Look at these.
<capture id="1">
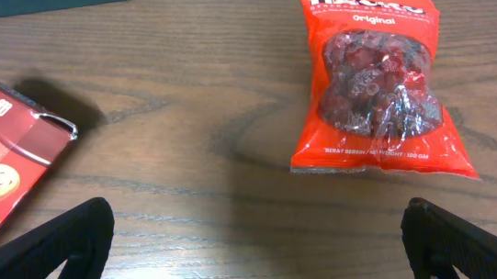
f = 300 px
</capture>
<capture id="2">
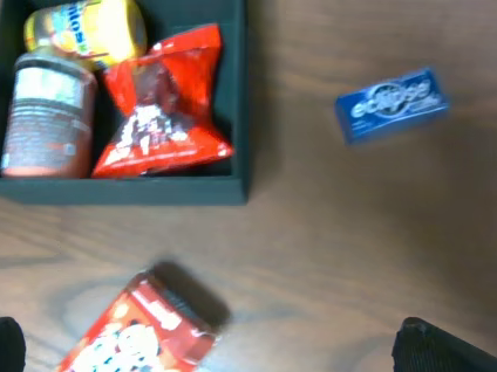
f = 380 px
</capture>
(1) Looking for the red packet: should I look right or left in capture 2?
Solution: left
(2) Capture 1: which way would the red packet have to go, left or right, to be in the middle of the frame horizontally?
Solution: right
